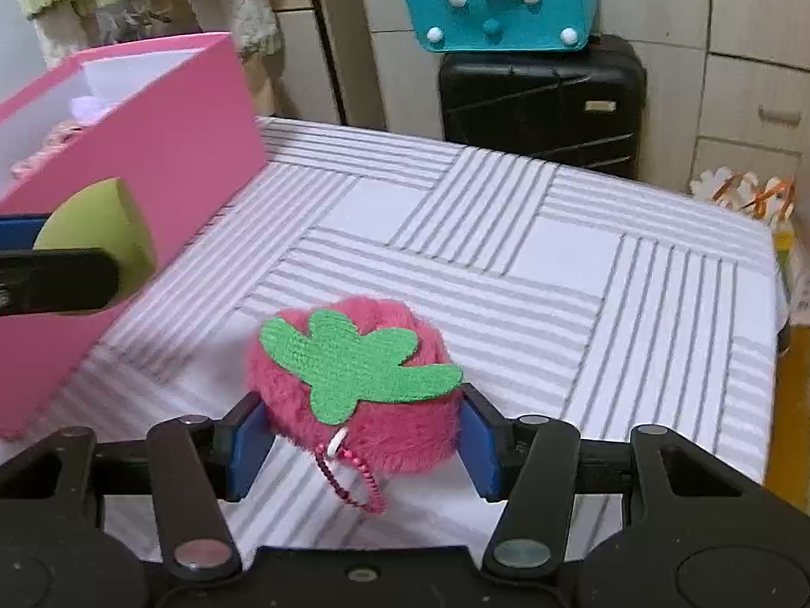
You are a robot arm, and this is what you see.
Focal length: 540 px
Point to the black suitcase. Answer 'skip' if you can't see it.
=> (544,107)
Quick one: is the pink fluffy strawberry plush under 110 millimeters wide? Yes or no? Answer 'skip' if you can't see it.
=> yes
